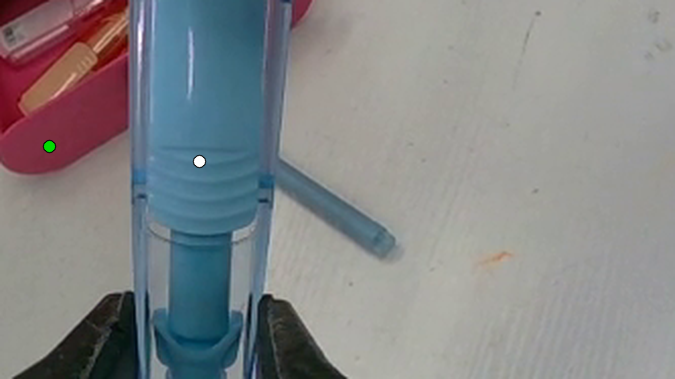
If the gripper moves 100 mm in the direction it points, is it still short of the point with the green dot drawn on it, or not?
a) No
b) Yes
b
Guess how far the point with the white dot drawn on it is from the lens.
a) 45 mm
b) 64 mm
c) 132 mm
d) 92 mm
c
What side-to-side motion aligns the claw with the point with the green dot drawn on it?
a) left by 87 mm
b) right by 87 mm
a
